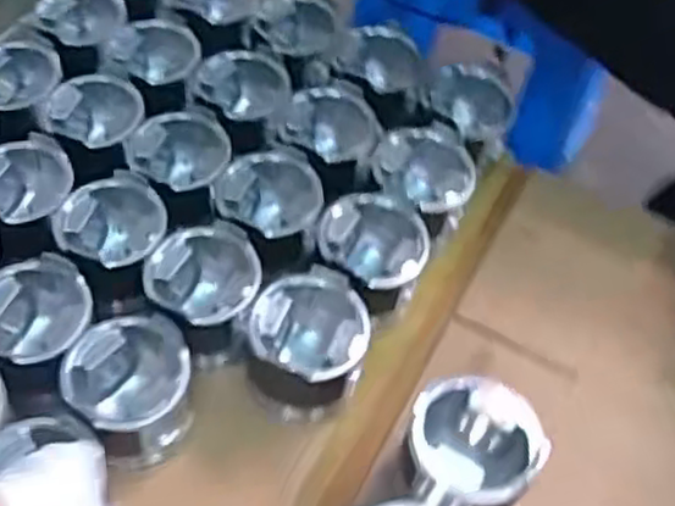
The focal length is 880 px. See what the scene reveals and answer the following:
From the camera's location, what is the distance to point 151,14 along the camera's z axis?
0.974m

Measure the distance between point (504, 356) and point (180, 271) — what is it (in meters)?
0.312

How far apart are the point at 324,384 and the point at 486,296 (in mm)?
240

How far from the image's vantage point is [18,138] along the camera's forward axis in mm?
809

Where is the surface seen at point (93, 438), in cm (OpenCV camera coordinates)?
(-17.7, 13.5, 63.2)

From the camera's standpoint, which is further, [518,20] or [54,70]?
[518,20]

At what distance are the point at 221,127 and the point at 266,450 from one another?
31.3cm

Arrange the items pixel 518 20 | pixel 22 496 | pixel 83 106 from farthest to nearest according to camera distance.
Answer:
pixel 518 20 > pixel 83 106 > pixel 22 496

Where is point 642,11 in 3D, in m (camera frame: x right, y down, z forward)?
(0.306, -0.243, 0.918)

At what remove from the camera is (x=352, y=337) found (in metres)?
0.733

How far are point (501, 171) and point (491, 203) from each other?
0.141 feet

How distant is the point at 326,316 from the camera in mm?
740

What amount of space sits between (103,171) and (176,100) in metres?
0.108

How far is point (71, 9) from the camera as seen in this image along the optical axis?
37.38 inches

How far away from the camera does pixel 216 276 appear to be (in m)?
0.787

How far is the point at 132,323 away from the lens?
0.709 m

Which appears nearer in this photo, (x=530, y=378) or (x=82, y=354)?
(x=82, y=354)

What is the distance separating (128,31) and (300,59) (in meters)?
0.188

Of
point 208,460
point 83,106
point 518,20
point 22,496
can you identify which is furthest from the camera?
point 518,20

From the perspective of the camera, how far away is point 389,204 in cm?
81.4

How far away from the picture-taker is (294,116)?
886 mm

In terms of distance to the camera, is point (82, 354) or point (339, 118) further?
point (339, 118)

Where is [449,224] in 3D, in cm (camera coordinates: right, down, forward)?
(10.9, -2.8, 88.1)
